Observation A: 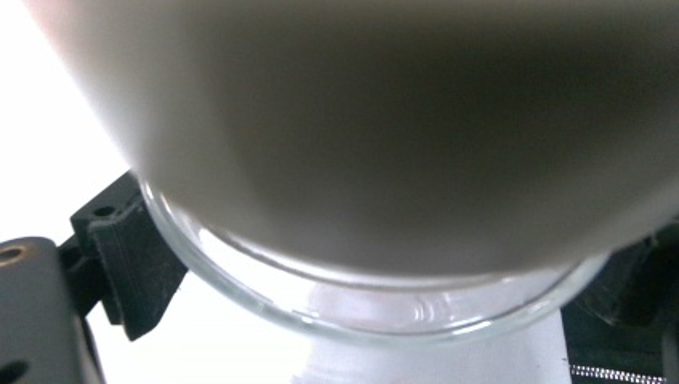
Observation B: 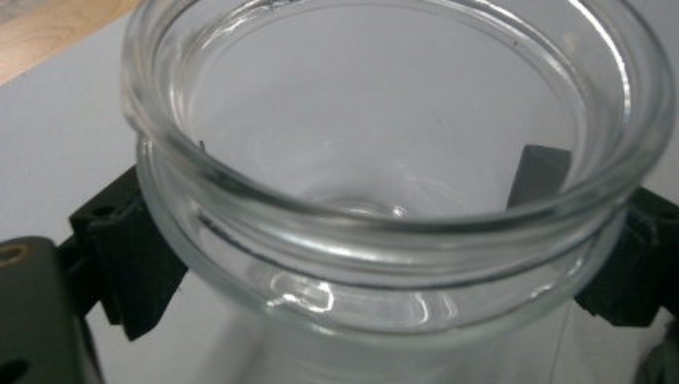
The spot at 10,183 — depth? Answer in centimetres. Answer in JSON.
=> {"estimate_cm": 15.9}
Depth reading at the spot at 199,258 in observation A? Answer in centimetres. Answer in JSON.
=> {"estimate_cm": 7.6}
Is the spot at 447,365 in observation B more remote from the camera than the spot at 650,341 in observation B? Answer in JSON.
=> {"estimate": false}
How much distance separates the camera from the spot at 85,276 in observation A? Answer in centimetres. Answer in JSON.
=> {"estimate_cm": 6.9}
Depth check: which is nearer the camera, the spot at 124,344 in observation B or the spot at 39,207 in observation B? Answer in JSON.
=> {"estimate": "spot at 124,344 in observation B"}
